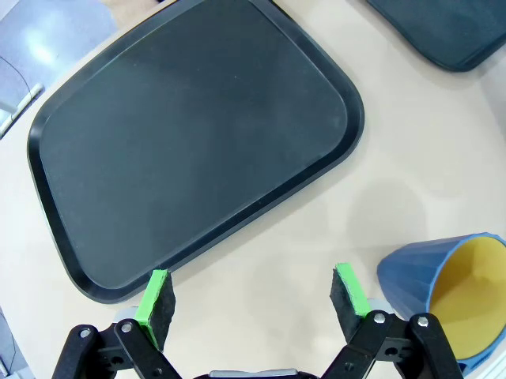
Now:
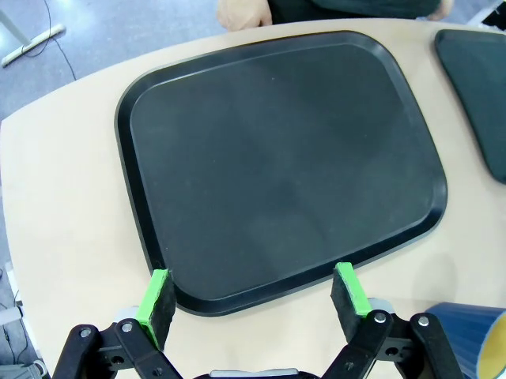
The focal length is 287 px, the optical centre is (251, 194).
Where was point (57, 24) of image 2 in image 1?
[35, 84]
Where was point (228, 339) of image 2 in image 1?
hidden
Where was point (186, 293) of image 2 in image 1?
[100, 284]
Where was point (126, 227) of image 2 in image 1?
[52, 238]
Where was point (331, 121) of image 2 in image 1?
[194, 79]
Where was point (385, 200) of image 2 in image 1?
[274, 138]
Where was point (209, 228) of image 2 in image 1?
[103, 220]
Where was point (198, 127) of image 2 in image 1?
[82, 135]
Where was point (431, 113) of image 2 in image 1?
[323, 24]
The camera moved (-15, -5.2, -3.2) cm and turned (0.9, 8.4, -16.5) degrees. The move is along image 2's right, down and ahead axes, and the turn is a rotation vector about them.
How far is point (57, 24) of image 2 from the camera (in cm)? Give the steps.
Match in image 1: (35, 84)
Lens distortion: too large to triangulate
Depth by eye ≈ 119.7 cm
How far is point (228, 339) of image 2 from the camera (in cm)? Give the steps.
Match in image 1: hidden, so can't triangulate
Depth by eye ≈ 26.1 cm
